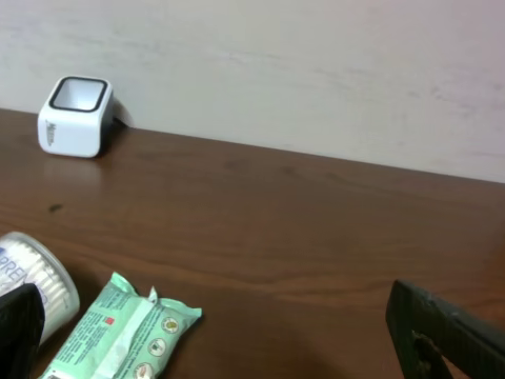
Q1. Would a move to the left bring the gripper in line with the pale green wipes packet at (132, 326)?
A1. Yep.

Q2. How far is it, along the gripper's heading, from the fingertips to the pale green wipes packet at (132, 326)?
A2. 10.4 cm.

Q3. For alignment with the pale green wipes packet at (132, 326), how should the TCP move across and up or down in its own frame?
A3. Left by 5.5 cm and down by 11.6 cm.

